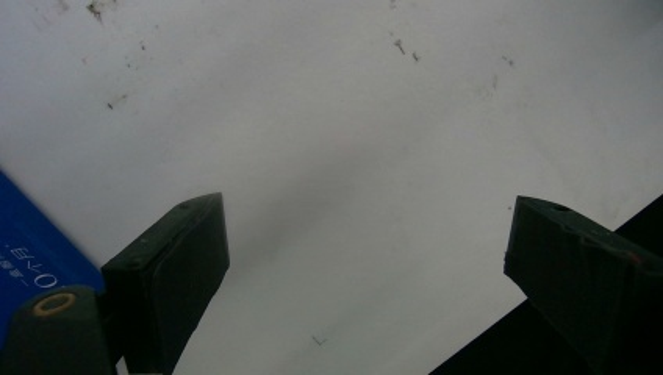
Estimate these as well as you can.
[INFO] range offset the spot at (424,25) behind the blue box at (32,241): 0.027 metres
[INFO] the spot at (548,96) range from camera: 0.185 metres
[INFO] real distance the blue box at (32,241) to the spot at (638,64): 0.319 metres
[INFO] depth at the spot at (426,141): 0.181 metres
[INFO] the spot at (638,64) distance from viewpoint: 0.189 metres
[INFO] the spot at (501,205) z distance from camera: 0.191 metres
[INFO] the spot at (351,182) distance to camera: 0.179 metres
